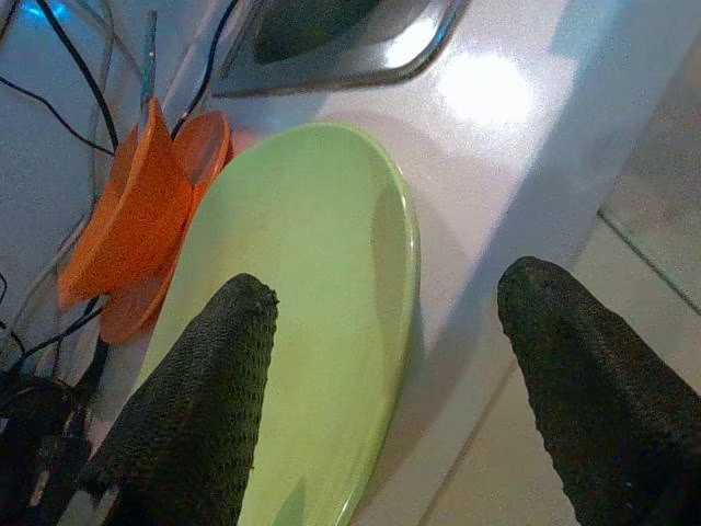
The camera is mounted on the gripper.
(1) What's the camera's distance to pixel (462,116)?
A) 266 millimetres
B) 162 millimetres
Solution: B)
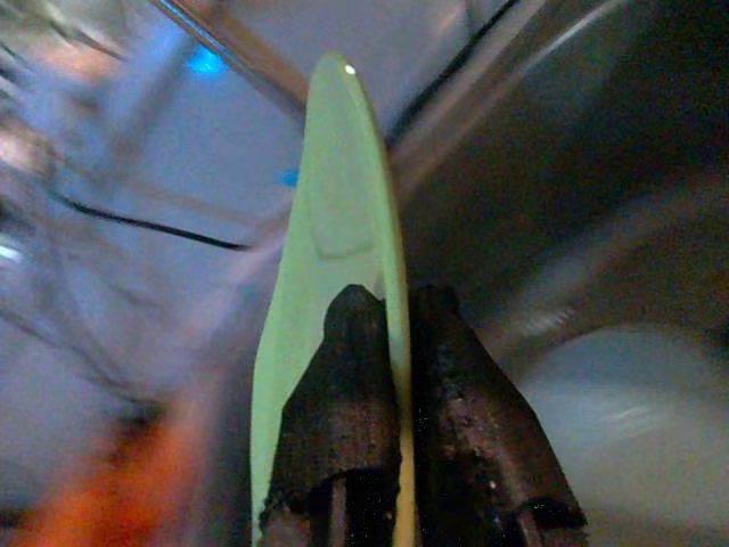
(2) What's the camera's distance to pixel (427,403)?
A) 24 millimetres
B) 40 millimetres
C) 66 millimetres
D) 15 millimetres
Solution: C)
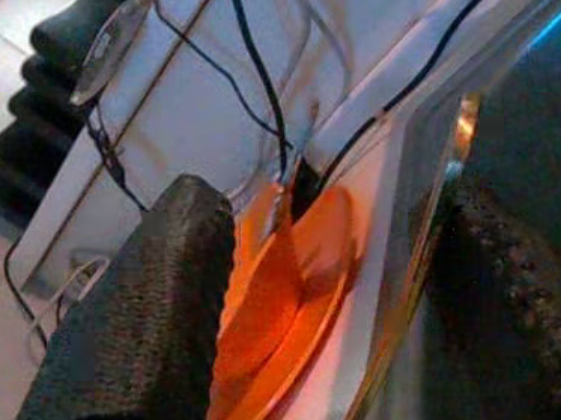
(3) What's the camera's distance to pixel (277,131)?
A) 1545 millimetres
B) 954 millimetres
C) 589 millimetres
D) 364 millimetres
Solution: C)
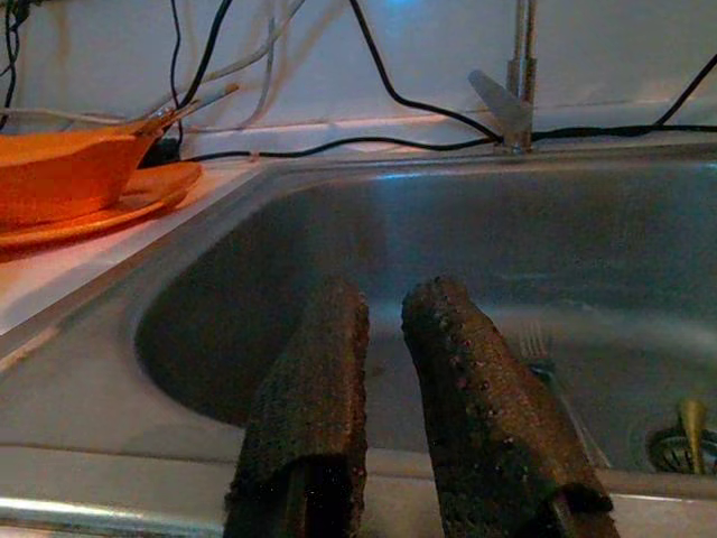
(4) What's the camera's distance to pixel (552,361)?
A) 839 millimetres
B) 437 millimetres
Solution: B)
